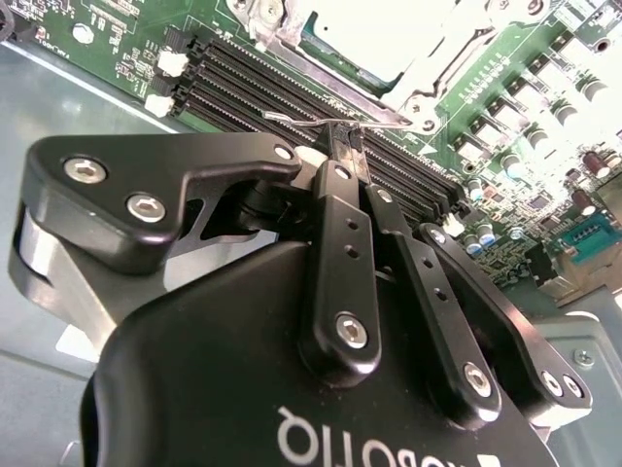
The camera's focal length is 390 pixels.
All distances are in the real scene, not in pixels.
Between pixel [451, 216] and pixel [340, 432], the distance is fifteen centimetres.
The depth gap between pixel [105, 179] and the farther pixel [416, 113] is nine centimetres.
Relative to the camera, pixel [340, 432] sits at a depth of six centimetres.
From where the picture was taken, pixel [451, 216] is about nineteen centimetres away.
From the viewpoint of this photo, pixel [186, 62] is fifteen centimetres away.
